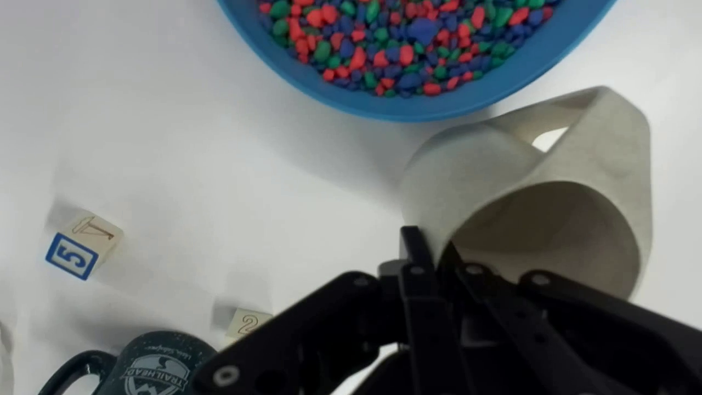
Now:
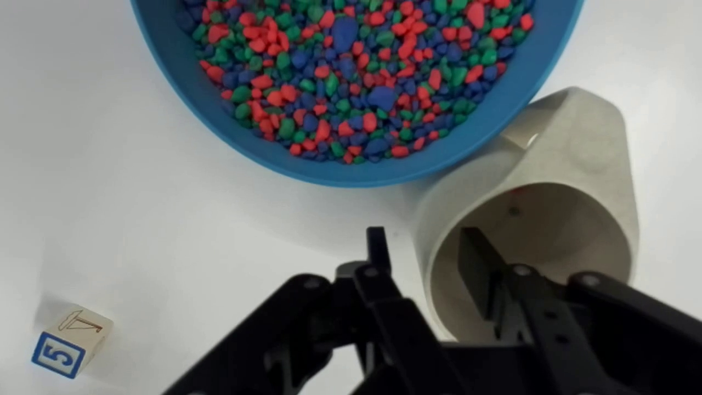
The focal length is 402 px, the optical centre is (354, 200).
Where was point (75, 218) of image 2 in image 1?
[92, 125]
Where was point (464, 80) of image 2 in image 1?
[507, 21]
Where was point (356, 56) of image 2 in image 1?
out of view
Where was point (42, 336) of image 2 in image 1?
[57, 237]
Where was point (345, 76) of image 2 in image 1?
[388, 3]
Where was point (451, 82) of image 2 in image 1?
[494, 22]
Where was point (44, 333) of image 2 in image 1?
[58, 234]
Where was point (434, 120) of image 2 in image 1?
[470, 60]
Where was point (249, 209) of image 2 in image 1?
[267, 135]
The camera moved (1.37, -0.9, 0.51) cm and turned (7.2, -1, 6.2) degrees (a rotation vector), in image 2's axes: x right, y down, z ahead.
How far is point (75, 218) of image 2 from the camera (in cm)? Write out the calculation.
In image 1: (92, 125)
Lens distortion: small
Corrected for the turn = (92, 125) rotated by (-7.2, 1, -6.2) degrees = (101, 204)
Parallax in x = 101 - 75 = 26 px
Pixels from centre = 101 - 354 = -253 px
Depth = (focal length × move right - pixels from centre × move ahead) / parallax = (402 × 1.37 - (-253) × 0.51) / 26 = (550.74 - (-129.03)) / 26 = 679.77 / 26 = 26.1 cm
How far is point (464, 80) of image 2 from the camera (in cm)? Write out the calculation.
In image 1: (507, 21)
Lens distortion: small
Corrected for the turn = (507, 21) rotated by (-7.2, 1, -6.2) degrees = (491, 63)
Parallax in x = 491 - 464 = 27 px
Pixels from centre = 491 - 354 = 137 px
Depth = (focal length × move right - pixels from centre × move ahead) / parallax = (402 × 1.37 - 137 × 0.51) / 27 = (550.74 - 69.87) / 27 = 480.87 / 27 = 17.8 cm
